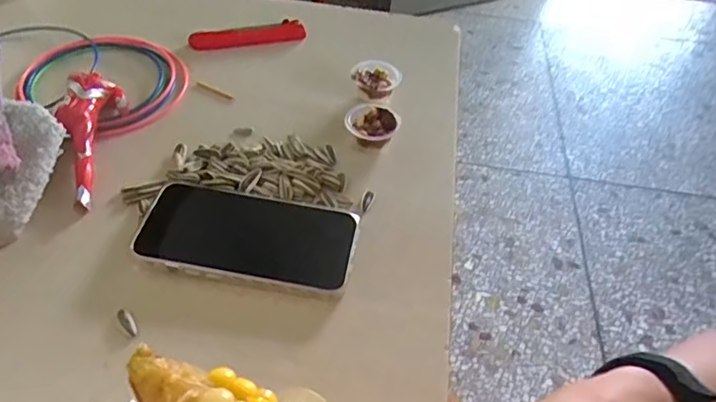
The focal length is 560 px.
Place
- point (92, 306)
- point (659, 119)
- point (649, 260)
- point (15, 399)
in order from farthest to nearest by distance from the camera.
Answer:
1. point (659, 119)
2. point (649, 260)
3. point (92, 306)
4. point (15, 399)

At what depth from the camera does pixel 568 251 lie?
127.7cm

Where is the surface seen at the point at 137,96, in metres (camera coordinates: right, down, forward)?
(-0.196, -0.093, 0.493)

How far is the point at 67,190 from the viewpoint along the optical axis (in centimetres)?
40.2

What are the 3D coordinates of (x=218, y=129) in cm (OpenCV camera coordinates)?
(-11.6, -6.0, 46.1)

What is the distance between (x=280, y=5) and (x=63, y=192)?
0.294m

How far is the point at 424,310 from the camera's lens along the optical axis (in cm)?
36.7

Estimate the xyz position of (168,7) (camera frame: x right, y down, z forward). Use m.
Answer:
(-0.193, -0.197, 0.564)

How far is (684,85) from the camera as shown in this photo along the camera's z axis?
197.8 centimetres

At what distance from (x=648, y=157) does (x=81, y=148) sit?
5.126 ft

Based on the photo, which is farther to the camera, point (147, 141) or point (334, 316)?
point (147, 141)

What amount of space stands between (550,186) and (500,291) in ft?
1.205

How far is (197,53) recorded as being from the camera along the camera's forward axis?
519 mm

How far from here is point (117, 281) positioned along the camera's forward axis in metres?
0.356

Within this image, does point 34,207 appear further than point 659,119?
No

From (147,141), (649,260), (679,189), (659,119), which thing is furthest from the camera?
(659,119)

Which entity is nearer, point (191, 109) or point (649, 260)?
point (191, 109)

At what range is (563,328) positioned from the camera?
114.1cm

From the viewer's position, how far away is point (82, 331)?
0.333 meters

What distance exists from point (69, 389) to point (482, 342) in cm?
90.7

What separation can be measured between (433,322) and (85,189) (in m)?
0.262

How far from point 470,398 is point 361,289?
756 millimetres

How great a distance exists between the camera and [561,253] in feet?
4.172
